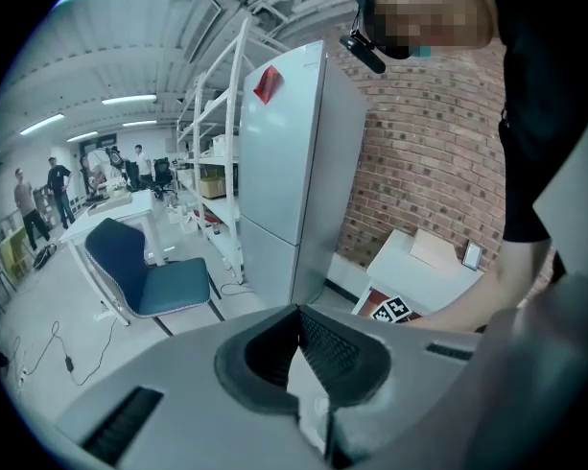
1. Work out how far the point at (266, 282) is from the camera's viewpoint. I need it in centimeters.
96.8 centimeters
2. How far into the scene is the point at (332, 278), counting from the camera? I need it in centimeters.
128.5 centimeters
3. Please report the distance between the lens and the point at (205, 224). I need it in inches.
66.8 inches
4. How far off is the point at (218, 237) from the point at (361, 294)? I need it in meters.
1.537 meters
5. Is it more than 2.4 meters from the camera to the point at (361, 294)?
no
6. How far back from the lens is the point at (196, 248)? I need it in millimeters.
1569 millimeters
